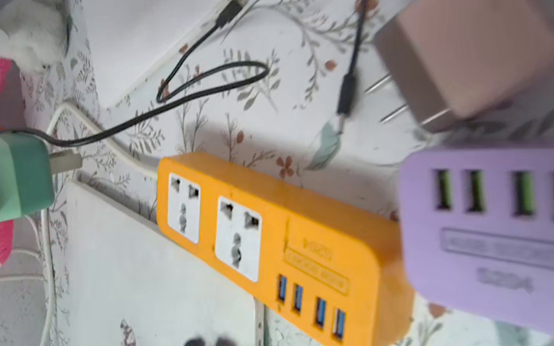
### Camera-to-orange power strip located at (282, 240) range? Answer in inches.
7.9 in or so.

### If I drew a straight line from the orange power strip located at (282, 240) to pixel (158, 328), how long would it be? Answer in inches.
The distance is about 7.0 in.

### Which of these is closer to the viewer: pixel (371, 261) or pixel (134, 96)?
Pixel (371, 261), I think.

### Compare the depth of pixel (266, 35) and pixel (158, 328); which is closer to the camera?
Pixel (266, 35), it seems.

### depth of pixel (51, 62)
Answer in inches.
Roughly 17.4 in.

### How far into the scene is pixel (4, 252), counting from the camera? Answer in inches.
It's about 20.0 in away.

